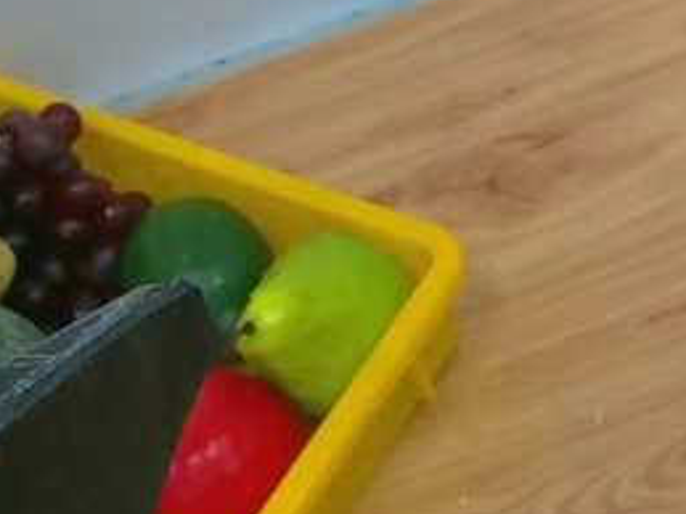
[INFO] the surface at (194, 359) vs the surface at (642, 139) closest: surface at (194, 359)
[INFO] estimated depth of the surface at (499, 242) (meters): 0.534
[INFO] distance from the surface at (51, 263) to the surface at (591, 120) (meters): 0.264
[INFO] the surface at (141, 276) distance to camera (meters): 0.509
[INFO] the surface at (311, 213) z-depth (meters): 0.500
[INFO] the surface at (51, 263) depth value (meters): 0.535
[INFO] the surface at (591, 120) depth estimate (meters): 0.564
